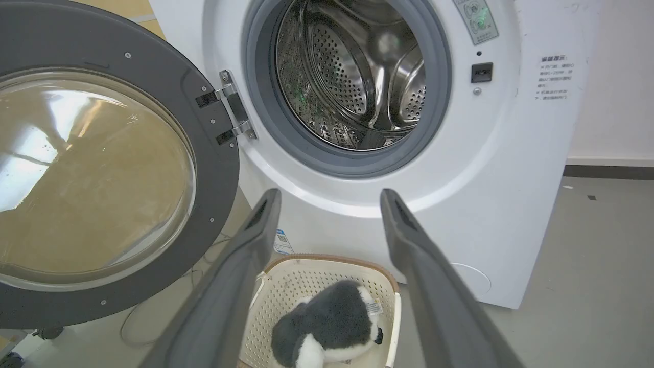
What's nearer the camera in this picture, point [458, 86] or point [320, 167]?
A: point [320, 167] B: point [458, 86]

B

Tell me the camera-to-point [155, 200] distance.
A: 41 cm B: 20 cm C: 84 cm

A

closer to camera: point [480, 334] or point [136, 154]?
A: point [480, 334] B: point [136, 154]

A

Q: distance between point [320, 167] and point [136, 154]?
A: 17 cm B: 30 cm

B

